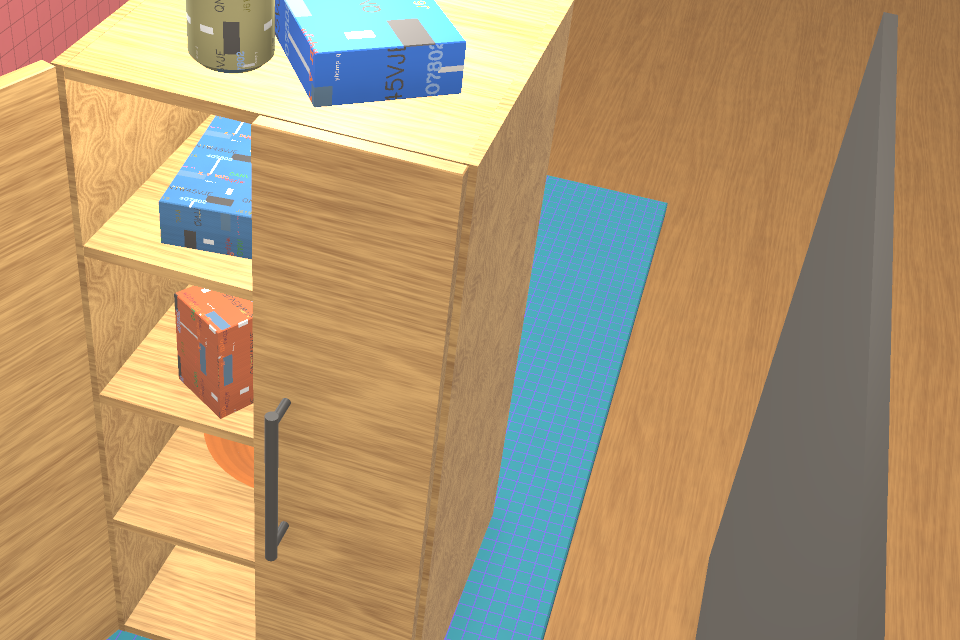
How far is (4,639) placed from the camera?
117.0 centimetres

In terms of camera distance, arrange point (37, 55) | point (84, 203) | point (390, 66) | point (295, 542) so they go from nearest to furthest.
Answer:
point (390, 66) → point (84, 203) → point (295, 542) → point (37, 55)

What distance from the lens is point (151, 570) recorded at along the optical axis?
4.446ft

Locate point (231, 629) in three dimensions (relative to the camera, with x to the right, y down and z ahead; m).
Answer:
(-0.257, 0.320, 1.328)

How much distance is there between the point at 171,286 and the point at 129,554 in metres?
0.28

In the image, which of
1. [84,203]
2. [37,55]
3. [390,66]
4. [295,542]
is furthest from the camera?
[37,55]

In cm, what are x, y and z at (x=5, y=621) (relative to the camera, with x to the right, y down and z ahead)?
(-42.8, 27.2, 116.0)

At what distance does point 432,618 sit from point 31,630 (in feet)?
1.23

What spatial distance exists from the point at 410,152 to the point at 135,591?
669 mm

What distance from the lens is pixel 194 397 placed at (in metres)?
1.13

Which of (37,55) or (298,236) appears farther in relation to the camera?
(37,55)

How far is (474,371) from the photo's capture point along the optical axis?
3.585 ft

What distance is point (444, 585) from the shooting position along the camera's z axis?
125.4 centimetres

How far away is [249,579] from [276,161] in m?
0.63

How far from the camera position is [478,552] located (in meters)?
1.46

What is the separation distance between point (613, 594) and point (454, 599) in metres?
1.14

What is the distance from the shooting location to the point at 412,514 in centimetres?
107.7

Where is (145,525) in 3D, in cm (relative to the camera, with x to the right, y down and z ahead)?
(-31.7, 19.5, 121.9)

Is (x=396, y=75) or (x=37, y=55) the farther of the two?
(x=37, y=55)

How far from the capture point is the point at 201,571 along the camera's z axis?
4.538 ft

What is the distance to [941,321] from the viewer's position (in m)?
3.23

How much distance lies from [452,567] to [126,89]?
0.59 meters

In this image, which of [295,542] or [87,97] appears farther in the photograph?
[295,542]
